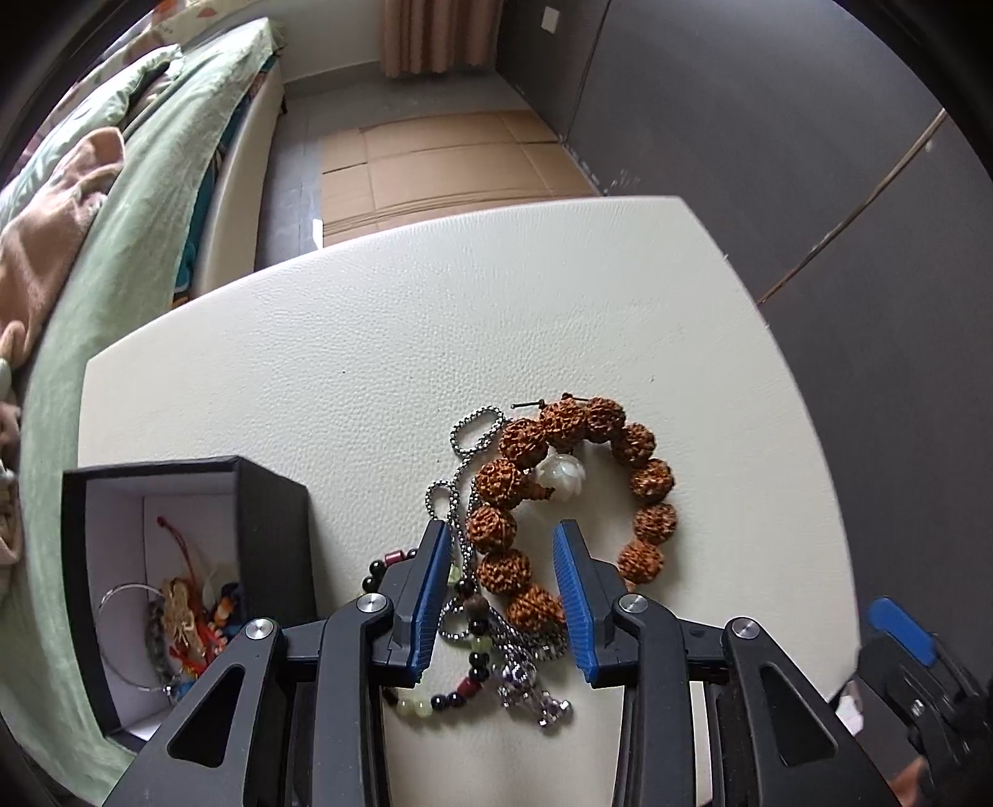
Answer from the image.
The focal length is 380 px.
Operator: dist the white carved bead at (561, 475) to the open black box at (272, 533) in centimeters? Round it.
Robot: ~11 cm
Operator: How far is the white carved bead from where the picture was taken in centimeters? Round it.
Robot: ~14 cm
Operator: How far off is the silver charm from whoever took this picture in centimeters? Round it.
Robot: ~13 cm
